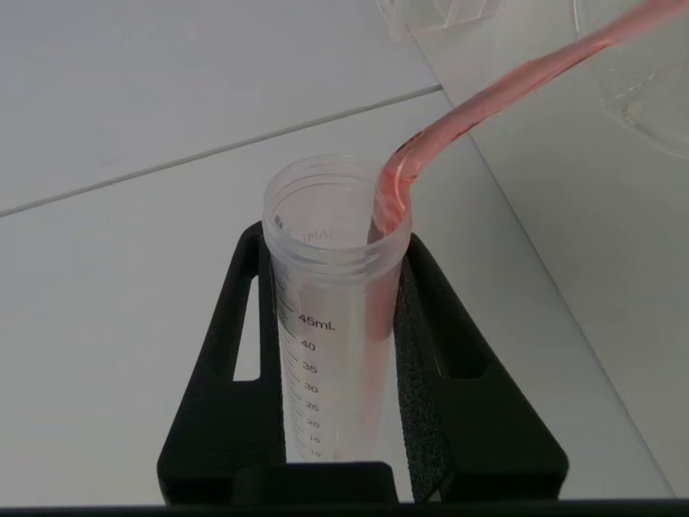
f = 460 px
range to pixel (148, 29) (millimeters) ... 441
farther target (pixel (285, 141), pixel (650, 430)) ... pixel (285, 141)
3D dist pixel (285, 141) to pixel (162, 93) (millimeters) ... 128
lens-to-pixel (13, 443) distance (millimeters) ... 301
